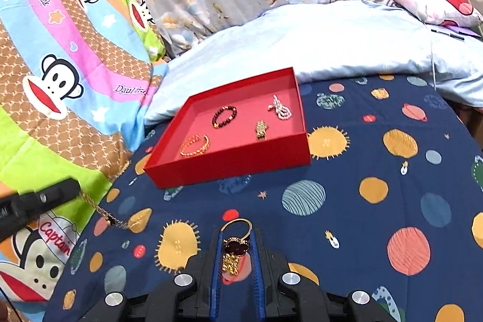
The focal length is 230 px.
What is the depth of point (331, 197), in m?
0.232
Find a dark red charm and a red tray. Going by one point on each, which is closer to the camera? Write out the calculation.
Dark red charm: pixel (236, 245), depth ≈ 12.9 cm
Red tray: pixel (228, 166), depth ≈ 29.7 cm
Depths: 12.9 < 29.7
Closer: dark red charm
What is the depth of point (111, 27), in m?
0.644
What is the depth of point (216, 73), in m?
0.574
